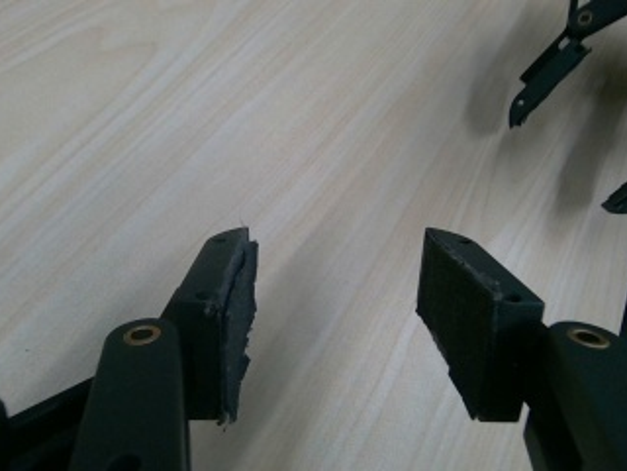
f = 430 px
* **the surface at (218, 224) distance from viewpoint (millimetres):** 159
* **depth at the surface at (506, 52) (millimetres):** 246
* **nearer of the surface at (28, 214) and the surface at (218, 140):** surface at (28, 214)
* **how much farther the surface at (561, 77) is than the surface at (555, 377) (millimetres):** 126
* **camera-to-surface at (81, 81) distance (millimetres):** 168
